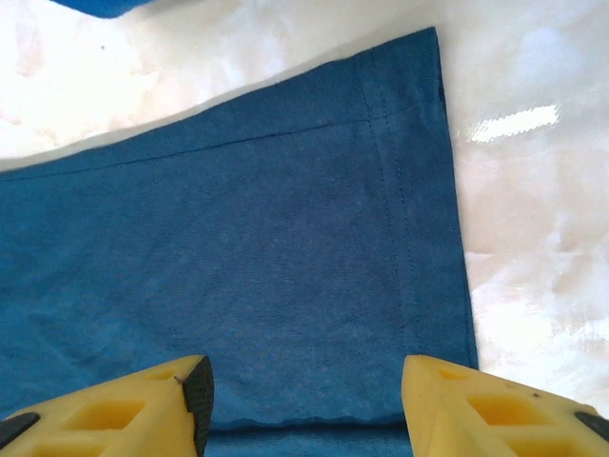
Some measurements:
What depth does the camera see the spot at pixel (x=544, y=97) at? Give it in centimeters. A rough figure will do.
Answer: Approx. 12 cm.
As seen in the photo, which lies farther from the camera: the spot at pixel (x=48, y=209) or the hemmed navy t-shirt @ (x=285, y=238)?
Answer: The spot at pixel (x=48, y=209).
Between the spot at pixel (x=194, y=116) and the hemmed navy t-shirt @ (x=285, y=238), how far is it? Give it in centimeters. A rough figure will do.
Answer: Approx. 6 cm.
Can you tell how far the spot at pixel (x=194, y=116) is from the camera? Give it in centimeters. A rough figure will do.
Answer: Approx. 15 cm.
